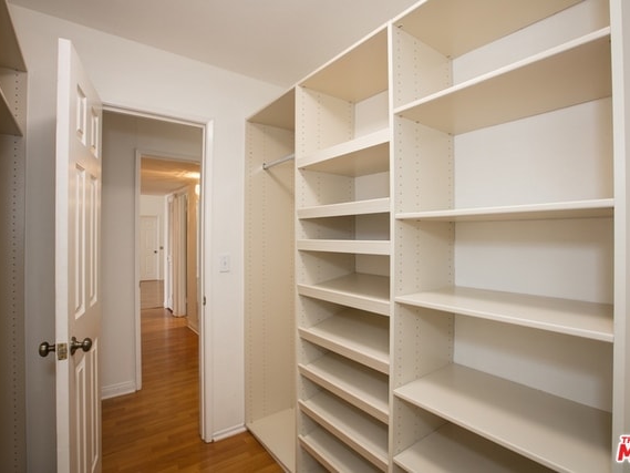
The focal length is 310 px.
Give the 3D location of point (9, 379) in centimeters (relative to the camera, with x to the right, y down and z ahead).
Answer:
(-141, 66, 144)

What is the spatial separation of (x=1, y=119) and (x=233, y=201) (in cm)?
118

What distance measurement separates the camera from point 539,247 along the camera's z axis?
1123mm

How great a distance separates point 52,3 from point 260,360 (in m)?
2.36

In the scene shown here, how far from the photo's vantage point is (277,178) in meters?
2.38

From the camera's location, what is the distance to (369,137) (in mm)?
1281

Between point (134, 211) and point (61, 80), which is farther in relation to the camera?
point (134, 211)

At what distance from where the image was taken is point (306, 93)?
5.55 feet

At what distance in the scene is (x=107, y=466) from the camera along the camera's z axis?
74.0 inches

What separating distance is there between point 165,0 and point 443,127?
1442 mm

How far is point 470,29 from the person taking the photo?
46.4 inches

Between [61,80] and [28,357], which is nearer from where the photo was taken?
[61,80]

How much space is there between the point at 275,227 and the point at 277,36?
1.23m

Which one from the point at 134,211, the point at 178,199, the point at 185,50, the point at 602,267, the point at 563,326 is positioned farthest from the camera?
the point at 178,199

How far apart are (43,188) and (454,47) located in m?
2.06

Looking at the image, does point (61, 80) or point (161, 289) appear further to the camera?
point (161, 289)

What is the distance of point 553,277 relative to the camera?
3.57 feet

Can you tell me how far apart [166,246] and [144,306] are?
1.25 metres

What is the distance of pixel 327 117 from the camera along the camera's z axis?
178 centimetres

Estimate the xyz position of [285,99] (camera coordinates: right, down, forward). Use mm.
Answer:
(-178, -821, 1858)

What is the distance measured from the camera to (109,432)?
223 cm

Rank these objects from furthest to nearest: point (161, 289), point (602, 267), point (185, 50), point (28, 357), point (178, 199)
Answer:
point (161, 289) > point (178, 199) > point (185, 50) > point (28, 357) > point (602, 267)

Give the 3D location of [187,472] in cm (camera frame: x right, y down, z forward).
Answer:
(-75, 139, 183)
